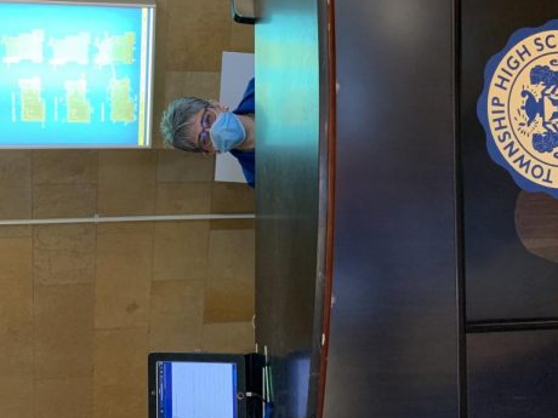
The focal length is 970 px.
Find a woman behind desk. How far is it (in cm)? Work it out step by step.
Pixel: (214, 127)
Edge pixels: (163, 115), (254, 138)
Apparent size = sqrt((254 - 163)^2 + (138 - 115)^2) = 94 px
True size: about 31.8 cm
Distance = focal length * true size / apparent size = 970 * 31.8 / 94 = 328.1 cm
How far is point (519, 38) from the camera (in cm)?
225.6
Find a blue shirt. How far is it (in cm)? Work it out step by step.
Pixel: (249, 153)
Edge pixels: (248, 183), (249, 80)
Apparent size = sqrt((249 - 248)^2 + (183 - 80)^2) = 103 px
True size: about 36.7 cm
Distance = focal length * true size / apparent size = 970 * 36.7 / 103 = 345.6 cm
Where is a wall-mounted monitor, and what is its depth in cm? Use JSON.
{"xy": [30, 72], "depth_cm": 326.6}
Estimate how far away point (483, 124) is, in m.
2.23
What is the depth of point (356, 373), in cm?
212.0
